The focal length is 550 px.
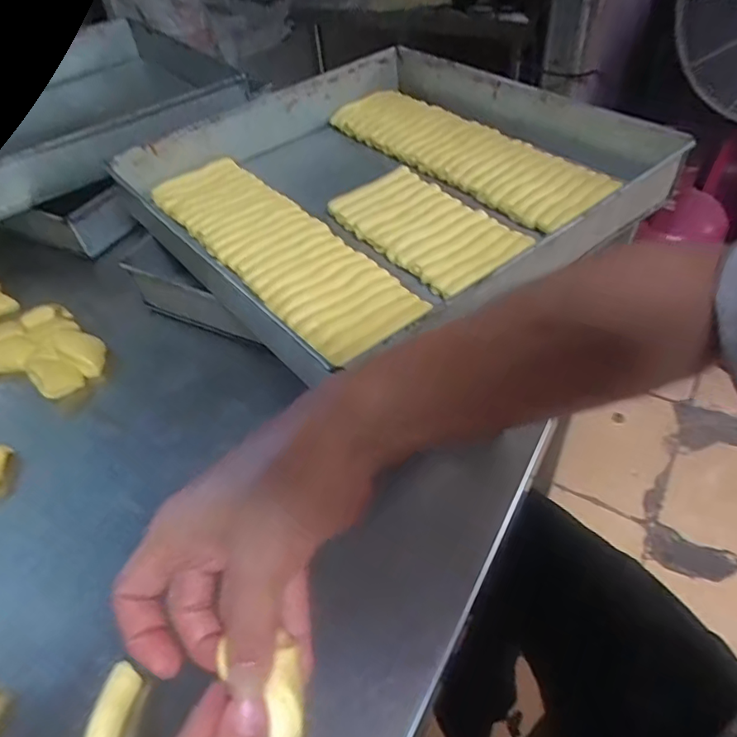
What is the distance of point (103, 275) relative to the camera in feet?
2.120

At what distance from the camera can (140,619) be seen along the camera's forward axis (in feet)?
0.762

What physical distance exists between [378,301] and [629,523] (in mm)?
1075

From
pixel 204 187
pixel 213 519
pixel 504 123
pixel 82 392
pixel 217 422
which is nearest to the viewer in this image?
pixel 213 519

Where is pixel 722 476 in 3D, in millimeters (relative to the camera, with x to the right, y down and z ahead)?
(820, 250, 1270)

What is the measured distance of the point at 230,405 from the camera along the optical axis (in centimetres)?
48.6

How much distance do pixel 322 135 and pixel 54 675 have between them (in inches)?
23.77

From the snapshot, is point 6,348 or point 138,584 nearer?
point 138,584

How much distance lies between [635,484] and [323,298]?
1.214 m

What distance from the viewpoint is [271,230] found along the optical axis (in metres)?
0.527

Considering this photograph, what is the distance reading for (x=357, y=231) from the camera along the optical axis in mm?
526

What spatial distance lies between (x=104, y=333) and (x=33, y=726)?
14.23 inches

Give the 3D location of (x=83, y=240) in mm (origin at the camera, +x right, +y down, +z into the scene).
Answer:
(-336, -151, 646)

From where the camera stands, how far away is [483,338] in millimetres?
249

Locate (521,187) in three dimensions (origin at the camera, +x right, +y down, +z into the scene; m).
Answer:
(0.153, -0.181, 0.547)

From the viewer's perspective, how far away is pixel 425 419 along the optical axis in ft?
0.797

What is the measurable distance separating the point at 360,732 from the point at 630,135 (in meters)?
0.551

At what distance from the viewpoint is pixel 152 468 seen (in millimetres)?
451

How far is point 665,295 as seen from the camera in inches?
10.18

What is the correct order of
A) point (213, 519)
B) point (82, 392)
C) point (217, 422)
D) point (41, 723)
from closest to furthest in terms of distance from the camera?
point (213, 519) → point (41, 723) → point (217, 422) → point (82, 392)

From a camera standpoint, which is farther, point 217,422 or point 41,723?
point 217,422

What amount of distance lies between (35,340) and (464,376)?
48.3 cm

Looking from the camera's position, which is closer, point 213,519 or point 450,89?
point 213,519
